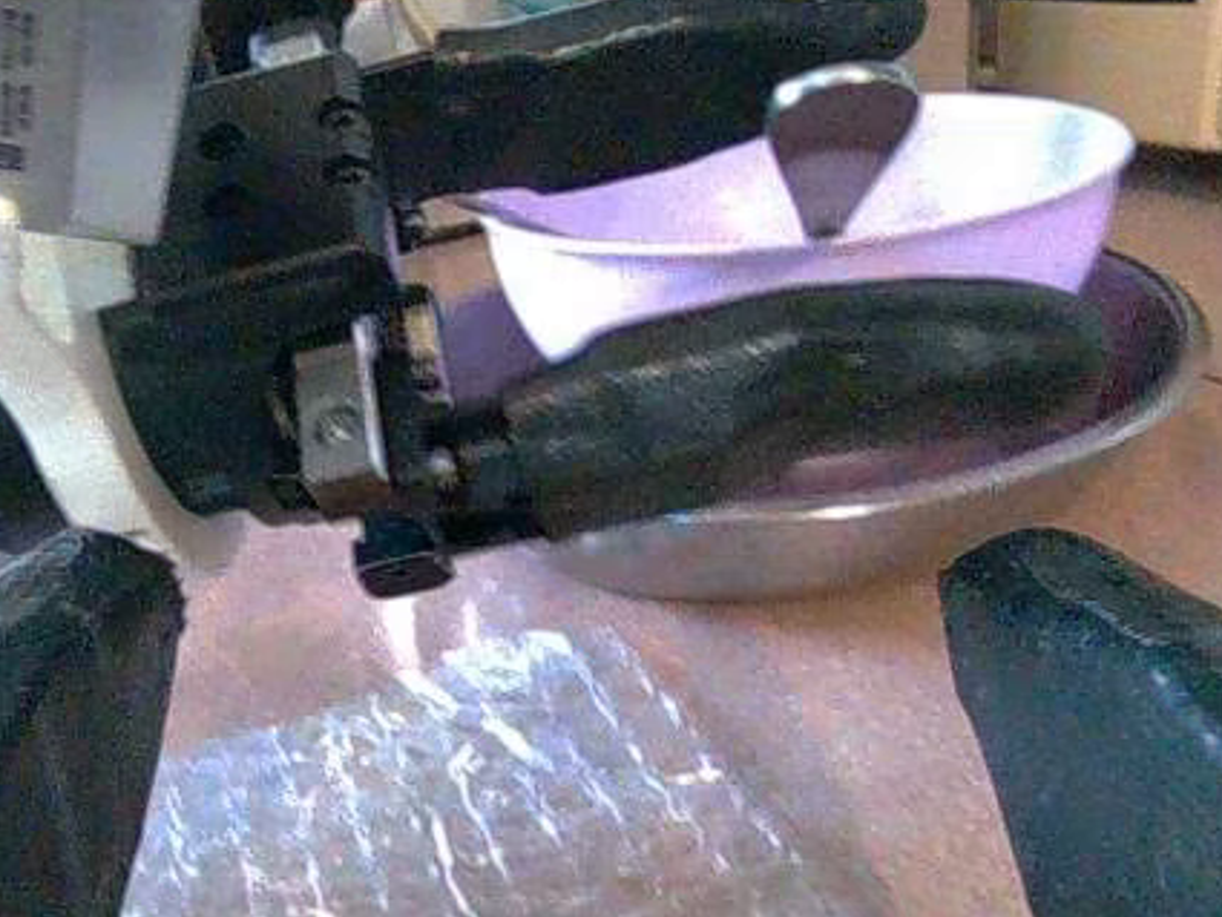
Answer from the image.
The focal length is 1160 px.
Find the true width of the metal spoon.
Close to 2.0 centimetres.
